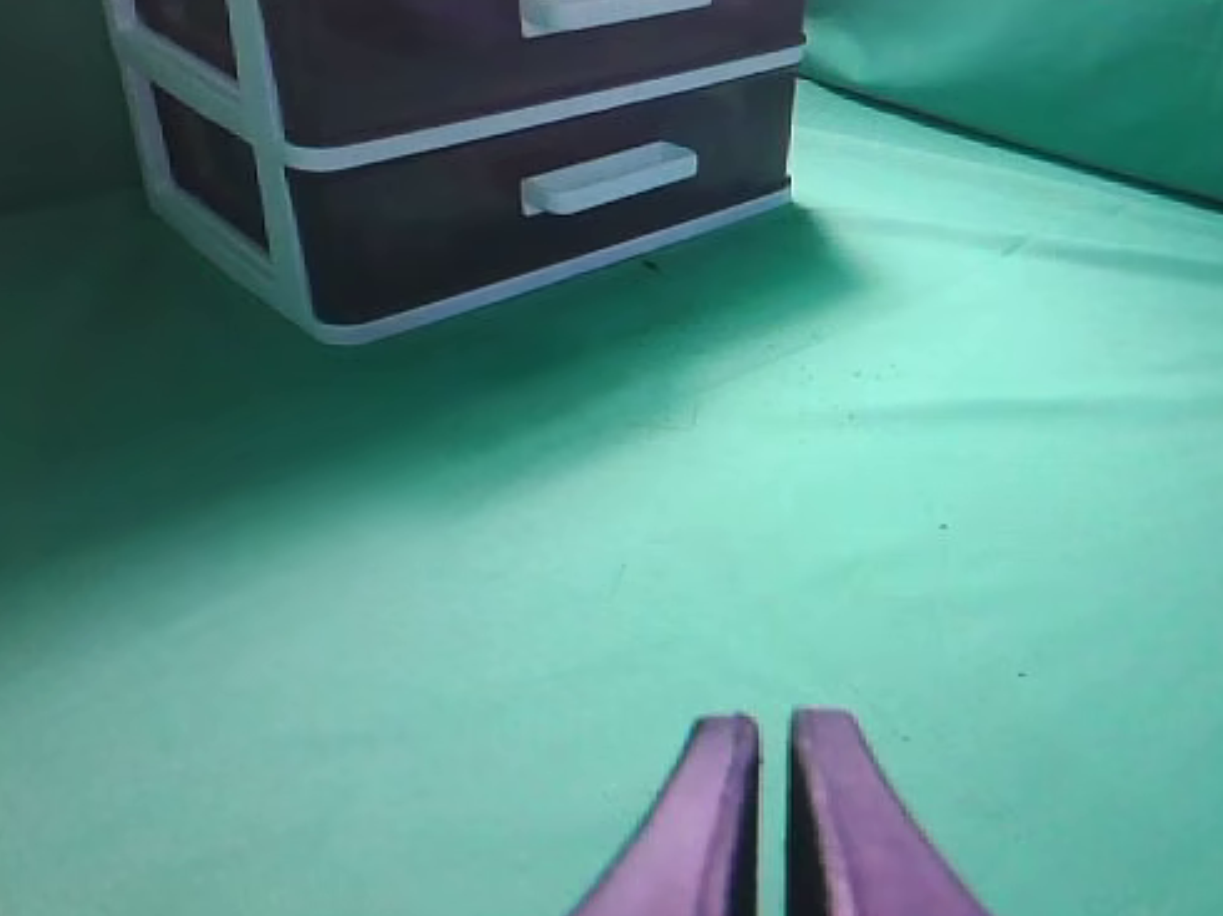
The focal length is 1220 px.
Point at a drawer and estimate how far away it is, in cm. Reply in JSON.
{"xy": [400, 235], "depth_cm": 62.2}
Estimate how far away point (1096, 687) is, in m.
0.456
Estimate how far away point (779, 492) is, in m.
0.546
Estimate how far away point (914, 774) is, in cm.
41.7
